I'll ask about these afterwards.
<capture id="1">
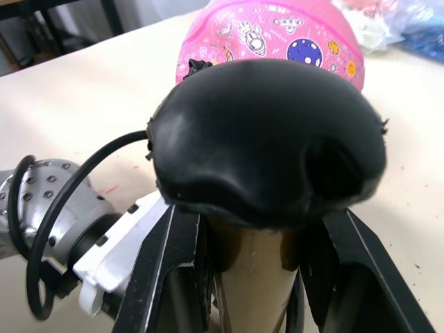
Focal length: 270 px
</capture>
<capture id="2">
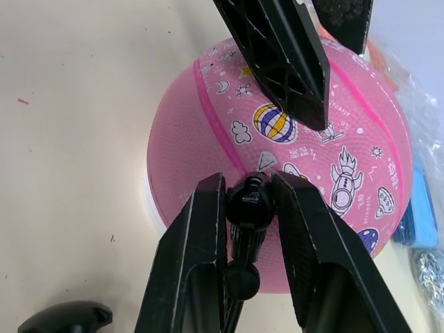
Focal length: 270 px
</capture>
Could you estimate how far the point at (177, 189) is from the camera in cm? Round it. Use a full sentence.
The point at (177, 189) appears at a camera distance of 13 cm.

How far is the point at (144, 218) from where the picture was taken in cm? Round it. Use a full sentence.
The distance between the lens and the point at (144, 218) is 22 cm.

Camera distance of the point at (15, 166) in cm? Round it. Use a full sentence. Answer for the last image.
Measured from the camera, the point at (15, 166) is 18 cm away.

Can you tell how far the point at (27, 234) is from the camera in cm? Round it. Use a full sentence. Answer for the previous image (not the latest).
The estimated depth of the point at (27, 234) from the camera is 16 cm.

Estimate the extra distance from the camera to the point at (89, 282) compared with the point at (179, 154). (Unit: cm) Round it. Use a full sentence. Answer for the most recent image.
The range offset of the point at (89, 282) beyond the point at (179, 154) is 5 cm.

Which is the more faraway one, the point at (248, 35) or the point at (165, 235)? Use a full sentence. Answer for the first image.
Of the point at (248, 35) and the point at (165, 235), the camera is farther from the point at (248, 35).

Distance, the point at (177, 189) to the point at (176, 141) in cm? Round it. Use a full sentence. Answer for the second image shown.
Measured in 3D, the distance from the point at (177, 189) to the point at (176, 141) is 2 cm.

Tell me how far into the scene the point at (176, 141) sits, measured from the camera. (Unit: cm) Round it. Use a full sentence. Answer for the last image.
Measured from the camera, the point at (176, 141) is 13 cm away.

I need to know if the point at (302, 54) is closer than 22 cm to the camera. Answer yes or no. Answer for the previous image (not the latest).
Yes.

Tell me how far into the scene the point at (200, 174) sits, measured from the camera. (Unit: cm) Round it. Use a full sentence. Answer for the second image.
The camera is separated from the point at (200, 174) by 12 cm.

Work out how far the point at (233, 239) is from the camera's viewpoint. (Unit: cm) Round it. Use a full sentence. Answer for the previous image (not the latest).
The z-distance from the camera to the point at (233, 239) is 6 cm.

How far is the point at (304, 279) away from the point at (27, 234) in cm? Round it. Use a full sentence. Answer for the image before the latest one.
Taking depth into account, the point at (304, 279) and the point at (27, 234) are 17 cm apart.

